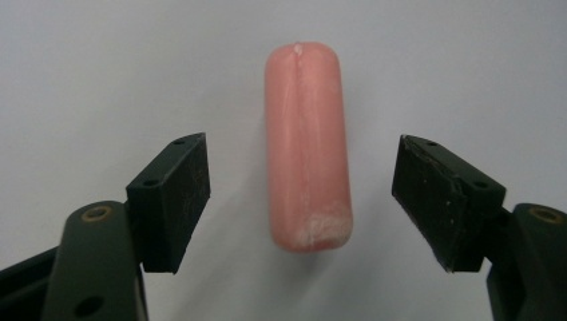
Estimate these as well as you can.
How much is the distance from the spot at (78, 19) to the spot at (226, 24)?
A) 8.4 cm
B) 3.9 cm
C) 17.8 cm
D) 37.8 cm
A)
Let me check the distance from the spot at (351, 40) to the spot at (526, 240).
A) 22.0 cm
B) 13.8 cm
B)
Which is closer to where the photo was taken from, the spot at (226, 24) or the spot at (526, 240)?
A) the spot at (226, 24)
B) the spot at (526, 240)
B)
